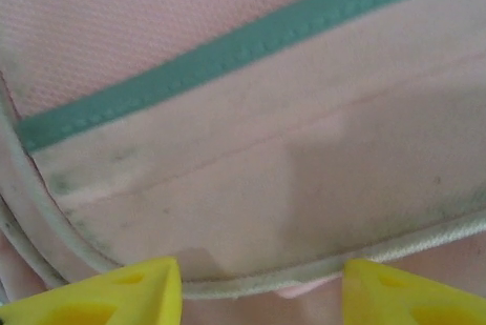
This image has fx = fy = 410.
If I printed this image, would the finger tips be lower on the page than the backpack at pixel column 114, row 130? Yes.
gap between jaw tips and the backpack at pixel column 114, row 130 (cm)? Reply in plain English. 6.5 cm from the fingertips.
